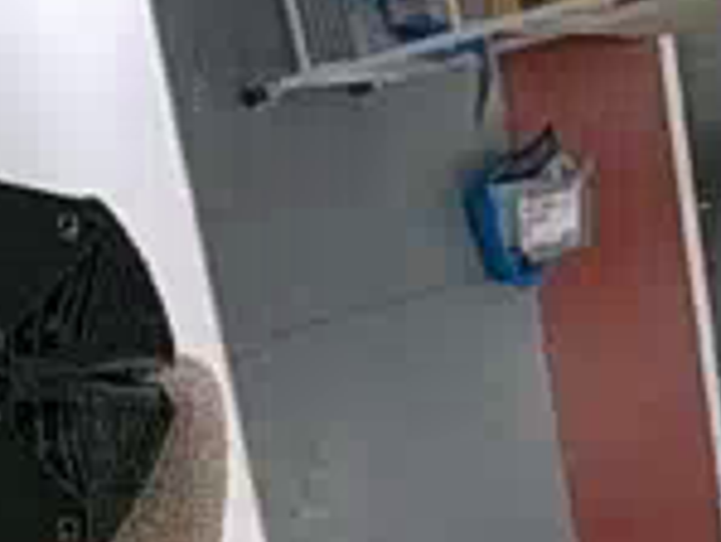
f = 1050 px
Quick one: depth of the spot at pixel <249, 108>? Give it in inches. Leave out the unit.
65
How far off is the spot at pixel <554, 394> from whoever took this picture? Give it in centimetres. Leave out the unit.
225
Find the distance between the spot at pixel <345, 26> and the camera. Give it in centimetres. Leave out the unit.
177
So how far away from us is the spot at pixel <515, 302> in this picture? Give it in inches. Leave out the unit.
85
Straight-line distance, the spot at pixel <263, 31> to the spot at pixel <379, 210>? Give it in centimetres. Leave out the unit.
36
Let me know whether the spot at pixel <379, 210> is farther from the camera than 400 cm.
No.
